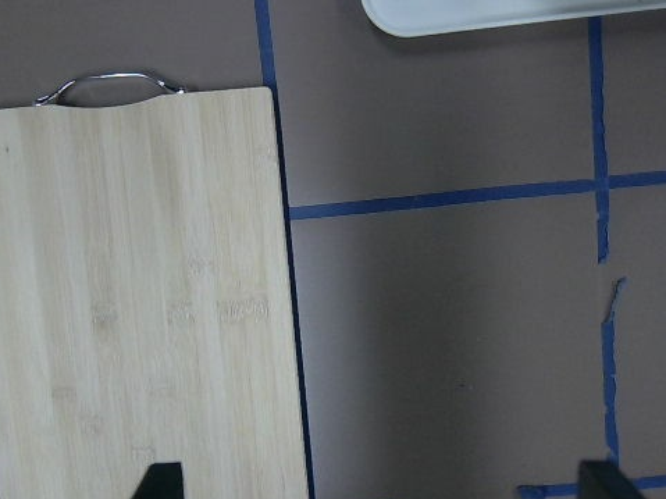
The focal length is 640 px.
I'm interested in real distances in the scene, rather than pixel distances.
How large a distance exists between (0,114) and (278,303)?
24.8cm

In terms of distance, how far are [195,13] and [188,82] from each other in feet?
0.166

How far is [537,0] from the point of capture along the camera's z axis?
0.465m

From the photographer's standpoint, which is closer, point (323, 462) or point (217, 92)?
point (217, 92)

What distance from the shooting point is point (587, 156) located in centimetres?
47.8

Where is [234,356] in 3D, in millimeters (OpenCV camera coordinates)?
(-75, 81, 488)

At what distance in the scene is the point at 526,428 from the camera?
50.6 cm

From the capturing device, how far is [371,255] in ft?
1.612

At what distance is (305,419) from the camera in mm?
505

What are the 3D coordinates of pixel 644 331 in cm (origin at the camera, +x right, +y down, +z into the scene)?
(23.7, 6.3, 49.5)

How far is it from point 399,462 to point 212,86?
324 mm

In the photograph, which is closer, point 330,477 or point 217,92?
point 217,92

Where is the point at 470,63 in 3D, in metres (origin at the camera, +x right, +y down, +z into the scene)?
(0.101, -0.137, 0.474)

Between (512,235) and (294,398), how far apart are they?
0.678 ft

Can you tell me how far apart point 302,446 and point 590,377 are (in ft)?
0.750

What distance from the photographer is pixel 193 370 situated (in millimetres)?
489

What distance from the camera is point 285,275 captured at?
0.482 metres

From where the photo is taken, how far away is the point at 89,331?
0.486 m

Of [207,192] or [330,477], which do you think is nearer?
[207,192]

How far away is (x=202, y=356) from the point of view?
488 millimetres

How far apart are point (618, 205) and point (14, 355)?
1.537 ft
